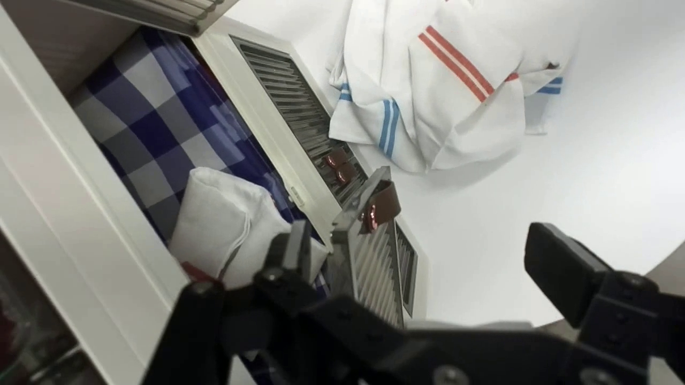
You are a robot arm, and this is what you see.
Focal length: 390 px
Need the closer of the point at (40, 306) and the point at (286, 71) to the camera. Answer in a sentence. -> Between the point at (40, 306) and the point at (286, 71), the one more in the foreground is the point at (40, 306).
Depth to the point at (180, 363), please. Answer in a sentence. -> Measured from the camera, the point at (180, 363) is 83 millimetres away.
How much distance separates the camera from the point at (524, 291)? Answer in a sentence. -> By my estimate, the point at (524, 291) is 680 millimetres from the camera.
